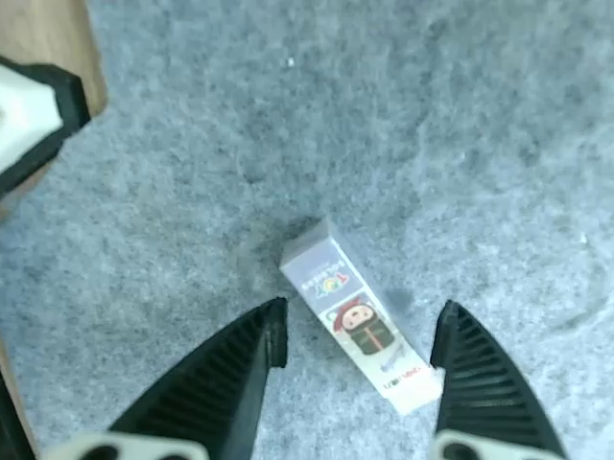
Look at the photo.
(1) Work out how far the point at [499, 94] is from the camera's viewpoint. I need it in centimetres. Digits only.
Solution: 11.0
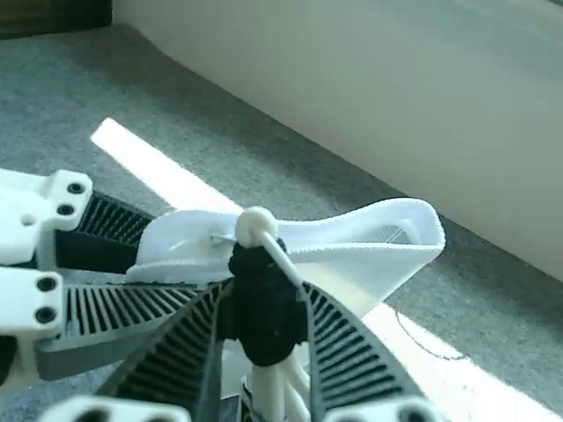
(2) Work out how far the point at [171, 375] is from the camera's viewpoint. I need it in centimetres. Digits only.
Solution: 8.2
